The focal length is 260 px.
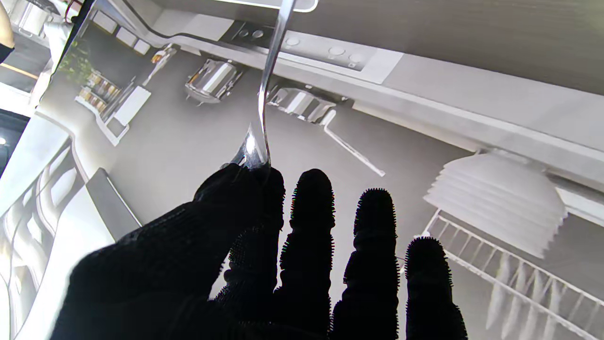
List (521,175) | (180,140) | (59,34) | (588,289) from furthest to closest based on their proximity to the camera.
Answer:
(59,34)
(180,140)
(521,175)
(588,289)

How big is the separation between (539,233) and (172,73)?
686 mm

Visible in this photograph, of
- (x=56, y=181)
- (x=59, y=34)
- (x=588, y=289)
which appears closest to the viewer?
(x=588, y=289)

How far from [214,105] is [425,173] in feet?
1.220

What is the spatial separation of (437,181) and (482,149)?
5.6 centimetres

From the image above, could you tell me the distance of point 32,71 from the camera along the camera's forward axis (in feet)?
7.855

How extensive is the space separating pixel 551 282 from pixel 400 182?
14.9 cm

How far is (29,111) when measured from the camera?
257.0 cm

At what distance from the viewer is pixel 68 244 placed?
0.521 m

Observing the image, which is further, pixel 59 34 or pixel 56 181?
pixel 59 34

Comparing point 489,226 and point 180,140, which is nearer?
point 489,226

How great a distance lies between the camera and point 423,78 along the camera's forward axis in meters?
0.331

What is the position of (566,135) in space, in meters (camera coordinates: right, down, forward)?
(0.261, -0.043, 0.243)

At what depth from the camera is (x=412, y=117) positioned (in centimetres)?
31.6

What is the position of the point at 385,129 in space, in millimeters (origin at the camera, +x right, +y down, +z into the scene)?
(113, -64, 325)

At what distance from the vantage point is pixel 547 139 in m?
0.249

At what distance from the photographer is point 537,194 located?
0.236 meters

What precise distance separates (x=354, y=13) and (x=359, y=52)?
6.6 centimetres

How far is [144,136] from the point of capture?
528mm

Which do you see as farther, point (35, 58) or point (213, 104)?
point (35, 58)

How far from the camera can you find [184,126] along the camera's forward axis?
0.485m

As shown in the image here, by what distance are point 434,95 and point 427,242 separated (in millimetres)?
257

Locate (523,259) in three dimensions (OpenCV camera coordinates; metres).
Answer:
(0.201, 0.069, 0.224)
